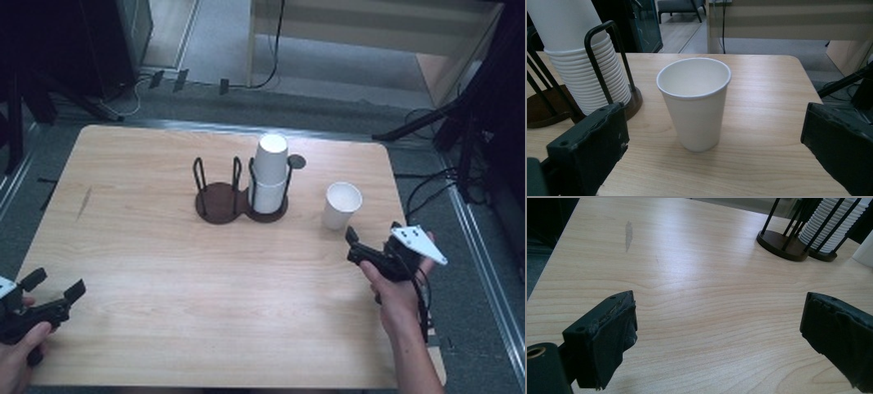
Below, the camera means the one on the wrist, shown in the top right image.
I need the length of the single white paper cup @ (x=694, y=101). [centimeters] Roughly is fine.

10 cm

Confirm or deny: the single white paper cup @ (x=694, y=101) is wider than 3 cm. Write 1 for yes and 0 for no.

1

Give me the depth of the single white paper cup @ (x=694, y=101). [centimeters] Roughly is fine.

15 cm

